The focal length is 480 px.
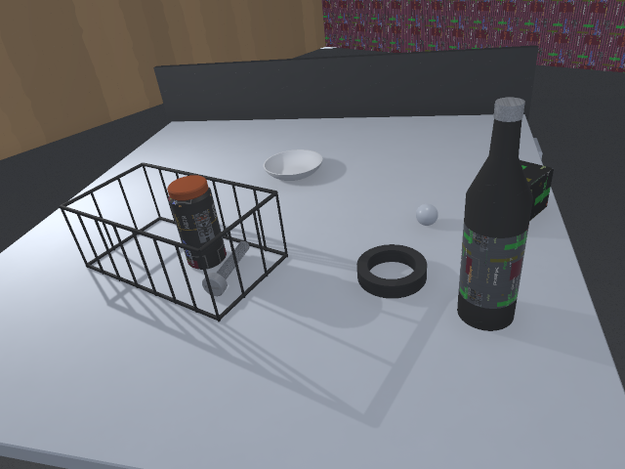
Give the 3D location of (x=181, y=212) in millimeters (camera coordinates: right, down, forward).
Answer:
(-211, -35, 770)

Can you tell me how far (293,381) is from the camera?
61.0 centimetres

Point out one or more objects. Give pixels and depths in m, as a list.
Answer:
- bolt (225, 271): 0.782 m
- ball (427, 214): 0.854 m
- bowl (293, 164): 1.154 m

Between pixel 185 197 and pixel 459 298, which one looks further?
pixel 185 197

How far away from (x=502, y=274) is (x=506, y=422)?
0.565ft

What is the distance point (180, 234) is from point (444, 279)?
1.433ft

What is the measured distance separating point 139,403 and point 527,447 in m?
0.457

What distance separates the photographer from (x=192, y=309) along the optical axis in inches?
29.19

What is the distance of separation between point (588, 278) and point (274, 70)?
1.270 metres

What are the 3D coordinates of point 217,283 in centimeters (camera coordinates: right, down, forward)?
(-14.9, 7.7, 75.1)

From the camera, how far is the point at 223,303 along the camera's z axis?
0.755m

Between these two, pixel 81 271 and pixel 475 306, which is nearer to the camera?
pixel 475 306

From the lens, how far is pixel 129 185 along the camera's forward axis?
1.169 metres

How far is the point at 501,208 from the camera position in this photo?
0.547 m

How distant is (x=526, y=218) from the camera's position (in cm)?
56.2

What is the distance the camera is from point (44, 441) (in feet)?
1.885

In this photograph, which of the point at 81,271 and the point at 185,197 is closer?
the point at 185,197

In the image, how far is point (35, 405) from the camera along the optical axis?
623 mm
